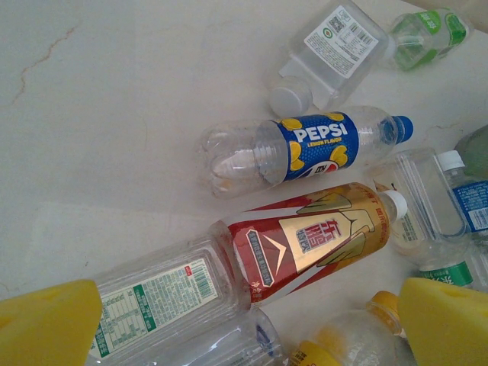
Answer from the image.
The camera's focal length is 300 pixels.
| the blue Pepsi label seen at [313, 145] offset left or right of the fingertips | right 5 cm |
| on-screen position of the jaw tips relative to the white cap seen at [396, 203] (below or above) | below |
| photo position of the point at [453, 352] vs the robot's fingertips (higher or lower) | lower |
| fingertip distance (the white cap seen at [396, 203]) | 23 cm |
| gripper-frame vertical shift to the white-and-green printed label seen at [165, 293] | down 7 cm |
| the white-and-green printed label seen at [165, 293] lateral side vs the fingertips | left |
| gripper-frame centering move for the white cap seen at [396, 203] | right 14 cm and down 7 cm |
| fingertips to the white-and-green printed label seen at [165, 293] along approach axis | 6 cm |
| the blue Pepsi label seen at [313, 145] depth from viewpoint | 25 cm |
